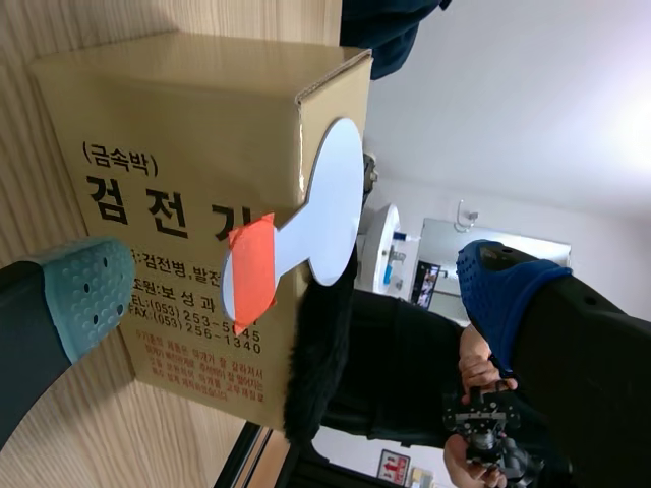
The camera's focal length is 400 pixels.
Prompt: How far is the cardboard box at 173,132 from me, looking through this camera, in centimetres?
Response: I'd estimate 13.3 centimetres.

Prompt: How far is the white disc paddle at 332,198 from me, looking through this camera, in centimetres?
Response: I'd estimate 16.0 centimetres.

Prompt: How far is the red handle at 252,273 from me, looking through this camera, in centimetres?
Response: I'd estimate 11.0 centimetres.

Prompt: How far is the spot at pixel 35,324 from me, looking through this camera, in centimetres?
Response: I'd estimate 7.7 centimetres.

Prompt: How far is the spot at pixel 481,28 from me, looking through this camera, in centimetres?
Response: I'd estimate 122.4 centimetres.

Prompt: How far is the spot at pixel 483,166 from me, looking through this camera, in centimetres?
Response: I'd estimate 207.2 centimetres.

